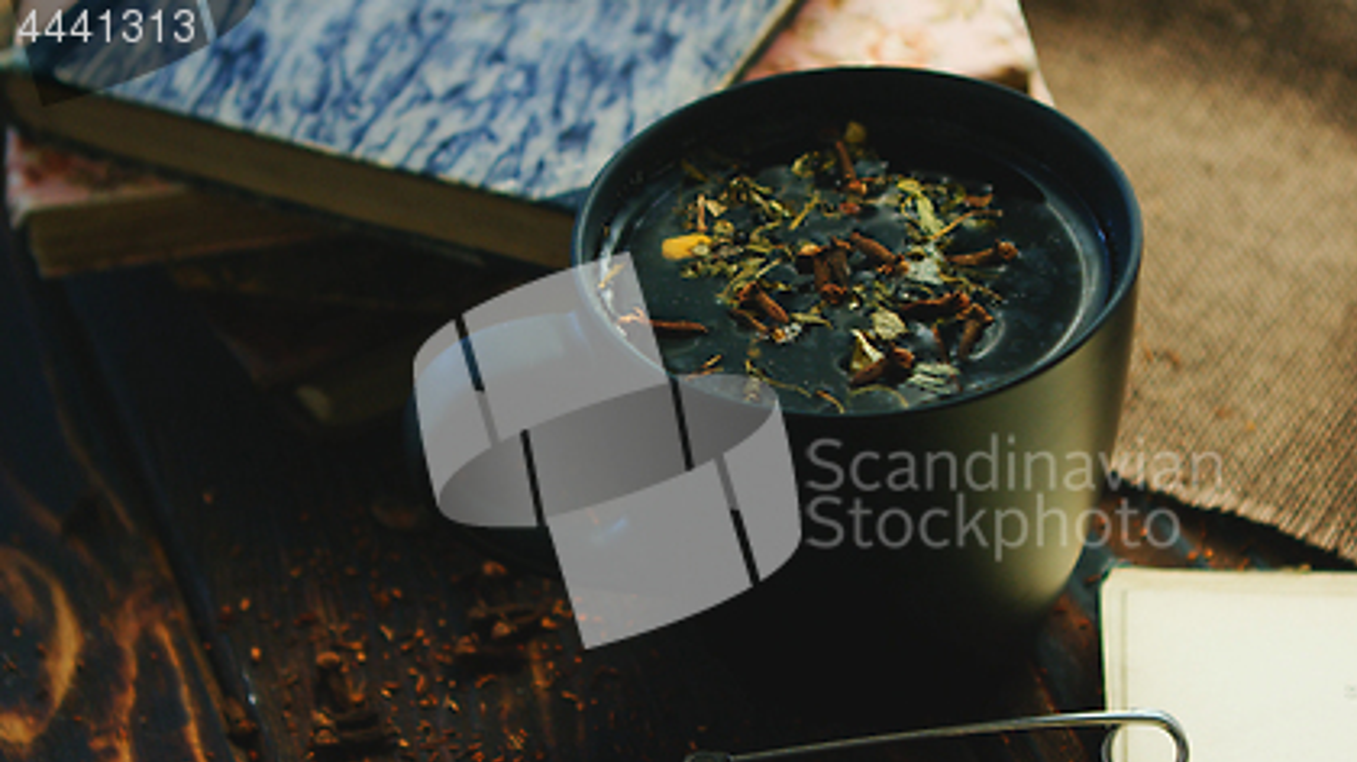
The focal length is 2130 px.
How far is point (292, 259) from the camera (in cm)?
45.5
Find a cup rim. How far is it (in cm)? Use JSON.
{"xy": [896, 82], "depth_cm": 37.9}
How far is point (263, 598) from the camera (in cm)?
42.4
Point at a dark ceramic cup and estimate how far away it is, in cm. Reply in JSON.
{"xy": [974, 443], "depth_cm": 33.3}
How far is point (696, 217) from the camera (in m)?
0.370
